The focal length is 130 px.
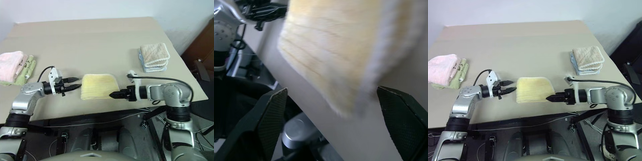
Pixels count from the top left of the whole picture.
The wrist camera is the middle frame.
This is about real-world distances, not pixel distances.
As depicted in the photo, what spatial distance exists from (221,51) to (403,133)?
1.049ft

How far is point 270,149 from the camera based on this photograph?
6.9 cm

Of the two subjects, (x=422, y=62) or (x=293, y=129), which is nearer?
(x=422, y=62)

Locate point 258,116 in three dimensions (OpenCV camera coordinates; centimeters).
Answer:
(-2.8, 1.7, 6.0)

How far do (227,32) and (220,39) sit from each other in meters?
0.018

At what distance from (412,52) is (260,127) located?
11.7cm

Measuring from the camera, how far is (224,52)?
0.268 metres

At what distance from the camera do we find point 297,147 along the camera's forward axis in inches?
14.28

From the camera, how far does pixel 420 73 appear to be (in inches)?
3.88

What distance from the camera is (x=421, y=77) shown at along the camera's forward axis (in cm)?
9.7

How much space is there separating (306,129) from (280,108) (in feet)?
1.154

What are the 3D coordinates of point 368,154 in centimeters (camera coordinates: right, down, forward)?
(4.4, 6.7, 11.8)

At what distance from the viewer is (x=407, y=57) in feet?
0.342

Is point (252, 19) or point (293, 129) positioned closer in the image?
point (252, 19)

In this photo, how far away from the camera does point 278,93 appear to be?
0.273 ft

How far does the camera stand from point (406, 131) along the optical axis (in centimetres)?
6.6

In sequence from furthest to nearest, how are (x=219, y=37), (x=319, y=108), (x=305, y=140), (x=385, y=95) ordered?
(x=305, y=140)
(x=219, y=37)
(x=319, y=108)
(x=385, y=95)
